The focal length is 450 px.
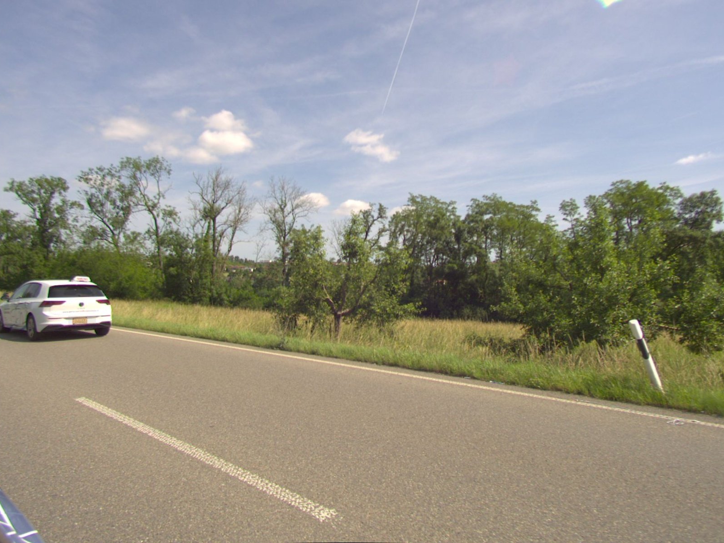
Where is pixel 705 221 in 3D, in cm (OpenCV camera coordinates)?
(3293, -462, 4429)

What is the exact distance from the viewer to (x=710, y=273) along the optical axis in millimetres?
10777

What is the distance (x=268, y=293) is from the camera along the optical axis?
55.0m

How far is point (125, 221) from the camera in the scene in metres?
70.8

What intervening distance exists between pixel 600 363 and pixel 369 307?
23.1ft

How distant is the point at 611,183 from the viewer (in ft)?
157

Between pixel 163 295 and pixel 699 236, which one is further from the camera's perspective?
pixel 163 295

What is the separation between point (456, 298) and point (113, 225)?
50176 mm

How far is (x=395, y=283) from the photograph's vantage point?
16117mm

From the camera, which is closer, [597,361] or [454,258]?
[597,361]

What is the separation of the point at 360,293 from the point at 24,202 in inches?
3235

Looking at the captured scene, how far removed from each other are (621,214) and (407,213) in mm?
22738

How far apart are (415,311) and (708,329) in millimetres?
7941

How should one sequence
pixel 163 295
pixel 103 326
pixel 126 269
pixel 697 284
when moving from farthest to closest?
pixel 126 269 → pixel 163 295 → pixel 697 284 → pixel 103 326

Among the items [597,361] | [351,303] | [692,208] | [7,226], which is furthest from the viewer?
[7,226]

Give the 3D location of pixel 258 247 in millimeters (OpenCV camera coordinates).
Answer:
(-13992, -3112, 60330)

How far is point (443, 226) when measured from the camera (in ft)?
171

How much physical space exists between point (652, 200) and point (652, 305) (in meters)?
40.4

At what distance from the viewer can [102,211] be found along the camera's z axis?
218ft

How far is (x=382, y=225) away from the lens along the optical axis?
6579cm

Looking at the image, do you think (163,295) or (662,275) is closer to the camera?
(662,275)

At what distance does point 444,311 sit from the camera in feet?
177

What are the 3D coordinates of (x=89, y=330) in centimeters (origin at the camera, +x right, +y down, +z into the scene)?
(-587, 124, 955)
